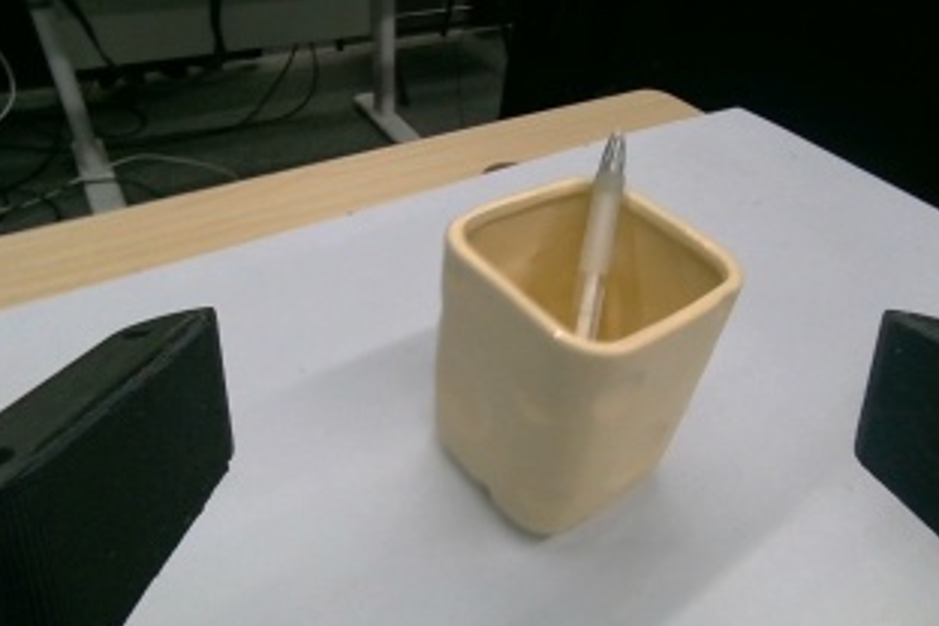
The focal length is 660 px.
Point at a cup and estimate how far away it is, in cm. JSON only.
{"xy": [579, 353], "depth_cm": 18.8}
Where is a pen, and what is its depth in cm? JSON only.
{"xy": [600, 236], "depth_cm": 24.2}
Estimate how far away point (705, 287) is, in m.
0.23
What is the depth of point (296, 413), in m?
0.29
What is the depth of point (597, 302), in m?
0.25
